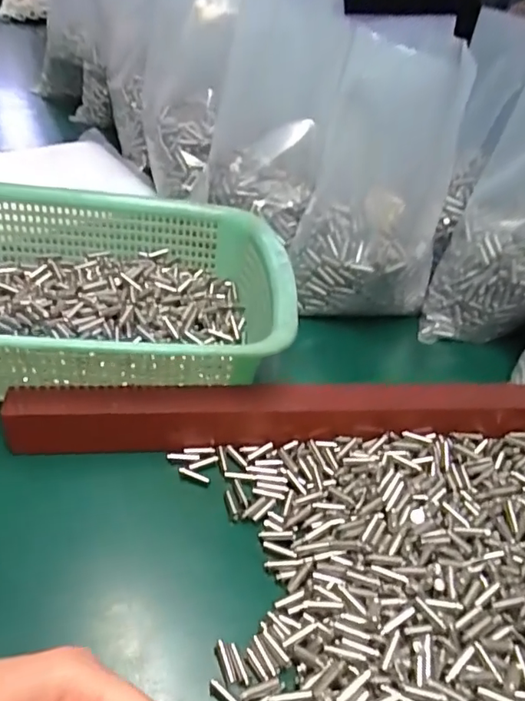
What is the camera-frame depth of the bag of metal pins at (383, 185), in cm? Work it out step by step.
Edges: (412, 18), (346, 316)
Real size parallel to the image plane ≈ 26.7 cm
Size in pixels = √((412 − 346)² + (316 − 18)²) = 305 px
Focal length ≈ 530 px
Depth = focal length × real size ÷ size in pixels = 530 × 26.7 ÷ 305 = 46.4 cm
